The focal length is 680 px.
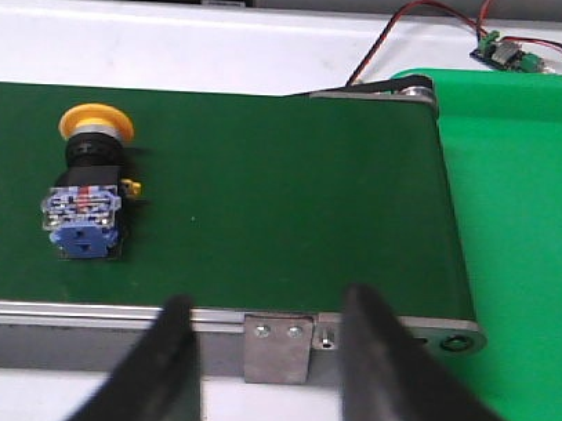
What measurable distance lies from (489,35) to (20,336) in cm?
41.5

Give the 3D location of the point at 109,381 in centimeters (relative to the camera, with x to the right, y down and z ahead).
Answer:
(-2.0, 2.0, 8.2)

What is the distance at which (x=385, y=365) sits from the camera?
87 millimetres

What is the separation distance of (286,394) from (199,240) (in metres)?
0.095

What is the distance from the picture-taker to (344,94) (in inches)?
16.29

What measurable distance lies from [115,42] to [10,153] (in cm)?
19.6

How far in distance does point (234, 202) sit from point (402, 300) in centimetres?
9.9

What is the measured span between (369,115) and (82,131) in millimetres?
166

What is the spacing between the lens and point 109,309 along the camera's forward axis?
319 mm

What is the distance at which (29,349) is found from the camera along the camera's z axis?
1.142 ft

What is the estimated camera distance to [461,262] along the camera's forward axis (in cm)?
34.4

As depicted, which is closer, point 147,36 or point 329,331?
point 329,331

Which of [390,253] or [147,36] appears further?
[147,36]

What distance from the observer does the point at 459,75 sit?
48.7 centimetres

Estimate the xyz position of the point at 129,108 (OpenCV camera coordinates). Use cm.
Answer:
(-8.9, -6.0, 39.4)

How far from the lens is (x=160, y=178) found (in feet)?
1.194

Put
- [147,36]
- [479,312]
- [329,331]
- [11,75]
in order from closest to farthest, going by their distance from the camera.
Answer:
[329,331]
[479,312]
[11,75]
[147,36]

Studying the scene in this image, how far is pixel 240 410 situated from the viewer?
0.359 meters

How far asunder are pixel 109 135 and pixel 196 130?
0.058 m

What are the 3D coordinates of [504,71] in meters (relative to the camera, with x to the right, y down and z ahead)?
(0.175, -0.109, 0.533)

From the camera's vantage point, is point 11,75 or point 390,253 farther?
point 11,75

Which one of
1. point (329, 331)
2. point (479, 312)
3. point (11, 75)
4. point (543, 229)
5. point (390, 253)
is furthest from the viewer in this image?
point (11, 75)

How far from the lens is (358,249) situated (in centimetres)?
34.4
